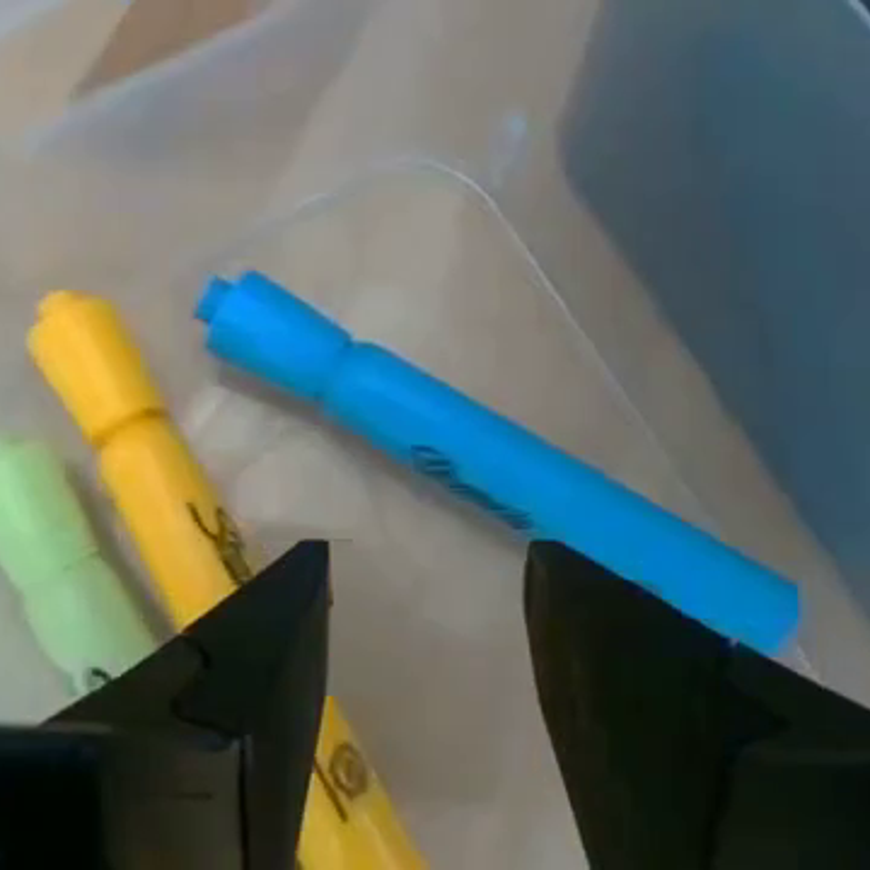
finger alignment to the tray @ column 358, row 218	Left 1 cm, then up 4 cm
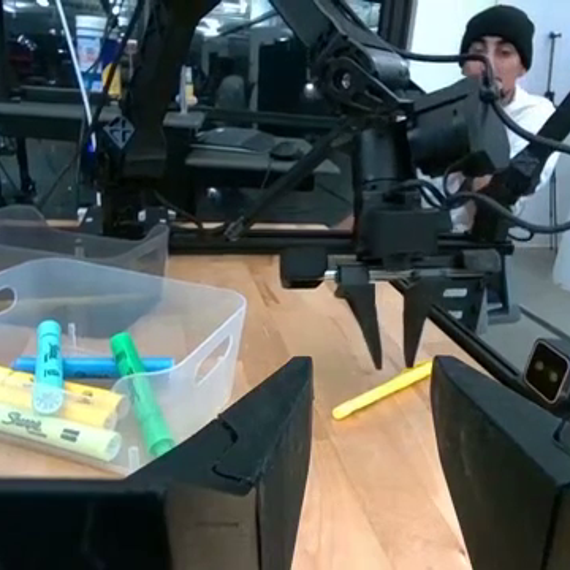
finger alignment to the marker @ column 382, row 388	Right 3 cm, then down 18 cm
